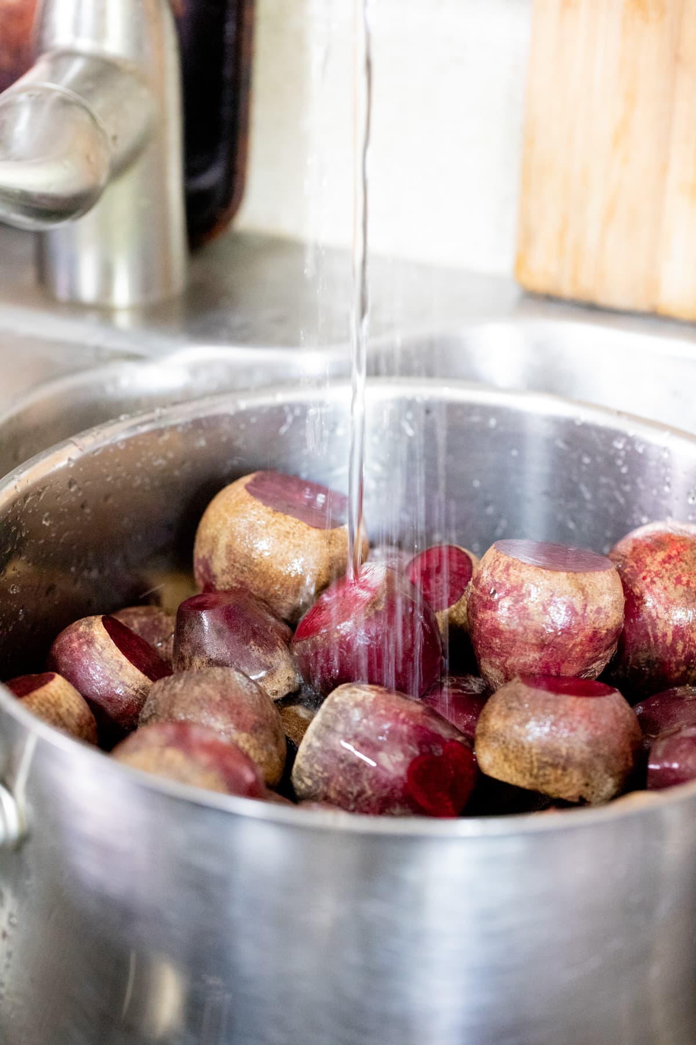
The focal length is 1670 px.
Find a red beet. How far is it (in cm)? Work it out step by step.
Location: (384, 757)
Endpoints: (303, 740), (476, 773)
Size in the image = √((476 − 303)² + (773 − 740)²) = 176 px
Real size ≈ 6.6 cm
Distance = focal length × real size / size in the image = 1670 × 6.6 / 176 = 62.6 cm
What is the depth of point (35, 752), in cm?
55.8
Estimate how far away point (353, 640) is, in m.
0.694
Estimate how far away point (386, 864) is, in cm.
52.1
